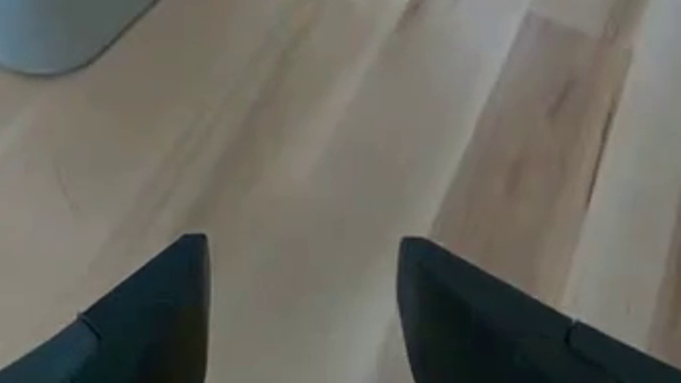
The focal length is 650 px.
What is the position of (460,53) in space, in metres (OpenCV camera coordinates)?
(0.046, -0.054, 0.259)

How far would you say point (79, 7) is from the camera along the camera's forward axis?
0.659 ft

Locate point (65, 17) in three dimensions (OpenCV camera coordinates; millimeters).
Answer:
(-89, -57, 200)

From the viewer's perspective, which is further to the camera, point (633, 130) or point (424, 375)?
point (633, 130)

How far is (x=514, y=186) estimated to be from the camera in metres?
0.232

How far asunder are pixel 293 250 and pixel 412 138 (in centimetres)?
6.2

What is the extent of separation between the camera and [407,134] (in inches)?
9.27

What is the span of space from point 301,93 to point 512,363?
176 mm

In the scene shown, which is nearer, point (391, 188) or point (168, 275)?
point (168, 275)

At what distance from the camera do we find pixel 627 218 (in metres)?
0.233

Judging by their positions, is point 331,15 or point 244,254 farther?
point 331,15

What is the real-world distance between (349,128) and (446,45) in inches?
2.28

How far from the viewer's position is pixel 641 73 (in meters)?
0.268

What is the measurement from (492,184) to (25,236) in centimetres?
15.4

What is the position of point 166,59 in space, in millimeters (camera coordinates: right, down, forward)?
(-65, -49, 235)

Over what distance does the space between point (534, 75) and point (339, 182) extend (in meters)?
0.093

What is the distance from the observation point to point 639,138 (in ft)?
0.825

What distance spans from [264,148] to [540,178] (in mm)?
96

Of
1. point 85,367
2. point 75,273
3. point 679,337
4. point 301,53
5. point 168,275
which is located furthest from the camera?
point 301,53

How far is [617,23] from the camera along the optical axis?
0.921 ft

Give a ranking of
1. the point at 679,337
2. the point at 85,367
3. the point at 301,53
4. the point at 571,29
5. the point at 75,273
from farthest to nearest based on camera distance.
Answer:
the point at 571,29, the point at 301,53, the point at 679,337, the point at 75,273, the point at 85,367

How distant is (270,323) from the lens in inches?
7.60

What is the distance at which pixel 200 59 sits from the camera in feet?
0.780
